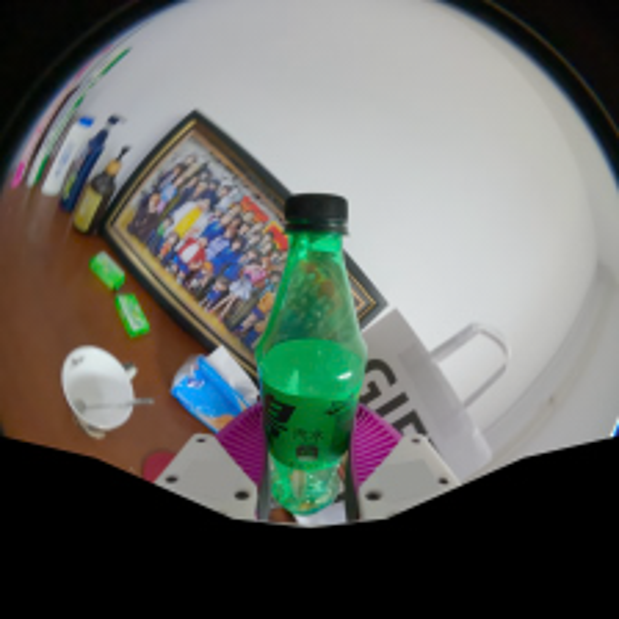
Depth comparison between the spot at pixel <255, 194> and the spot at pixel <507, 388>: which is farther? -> the spot at pixel <507, 388>
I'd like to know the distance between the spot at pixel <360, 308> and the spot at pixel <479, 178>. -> 50.7 cm
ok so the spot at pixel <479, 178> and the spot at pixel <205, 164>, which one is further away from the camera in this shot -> the spot at pixel <479, 178>
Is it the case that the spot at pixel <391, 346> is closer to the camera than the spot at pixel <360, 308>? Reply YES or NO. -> YES
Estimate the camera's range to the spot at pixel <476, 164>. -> 44.6 cm
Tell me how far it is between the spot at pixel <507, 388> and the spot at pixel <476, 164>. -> 90.8 cm
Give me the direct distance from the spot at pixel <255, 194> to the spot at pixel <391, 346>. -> 37.9 cm
